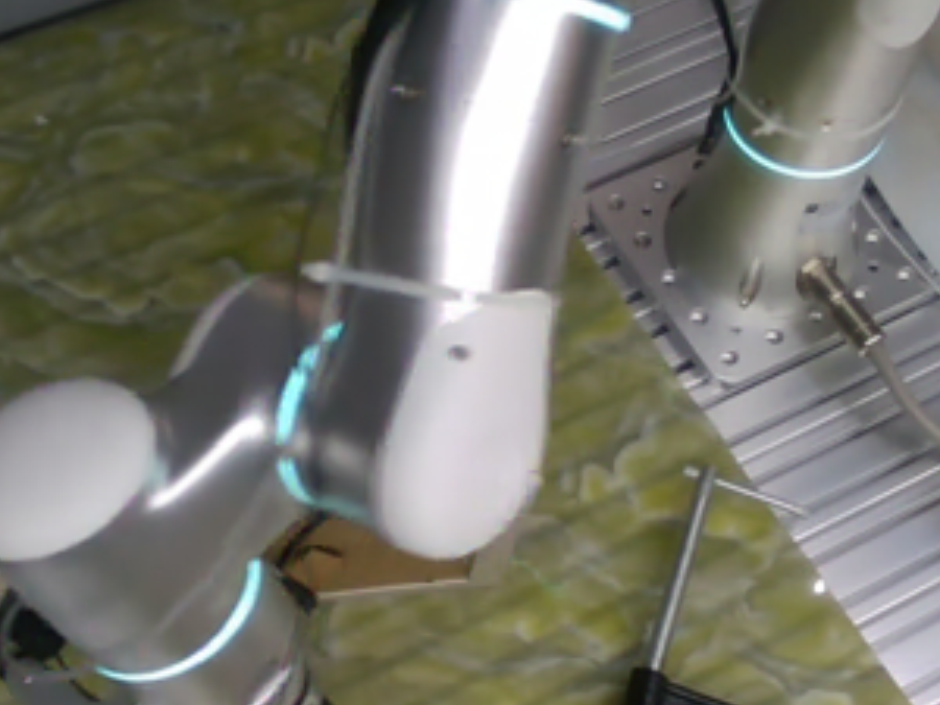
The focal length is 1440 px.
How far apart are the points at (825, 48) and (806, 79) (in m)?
0.031
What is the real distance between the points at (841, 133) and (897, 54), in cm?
7.2
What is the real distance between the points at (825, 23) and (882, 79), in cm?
6.8
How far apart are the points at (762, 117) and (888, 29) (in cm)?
12.3
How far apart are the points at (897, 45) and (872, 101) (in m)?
0.052
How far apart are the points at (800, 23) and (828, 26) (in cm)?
2.3
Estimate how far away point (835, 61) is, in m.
0.984
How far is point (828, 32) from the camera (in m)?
0.968
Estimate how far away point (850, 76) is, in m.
0.993
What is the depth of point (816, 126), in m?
1.038
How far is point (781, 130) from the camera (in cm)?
105.2
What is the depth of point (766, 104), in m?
1.045
